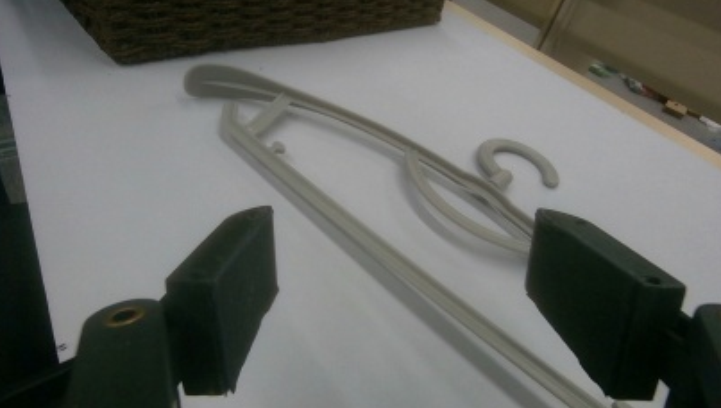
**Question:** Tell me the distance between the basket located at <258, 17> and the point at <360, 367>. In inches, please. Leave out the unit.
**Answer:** 12

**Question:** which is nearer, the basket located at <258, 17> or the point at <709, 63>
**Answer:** basket located at <258, 17>

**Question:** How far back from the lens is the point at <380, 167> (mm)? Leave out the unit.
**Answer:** 271

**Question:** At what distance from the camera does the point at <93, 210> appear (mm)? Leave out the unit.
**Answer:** 205

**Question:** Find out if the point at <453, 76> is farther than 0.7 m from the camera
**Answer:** No.

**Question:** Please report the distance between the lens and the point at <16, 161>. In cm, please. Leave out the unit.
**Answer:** 24

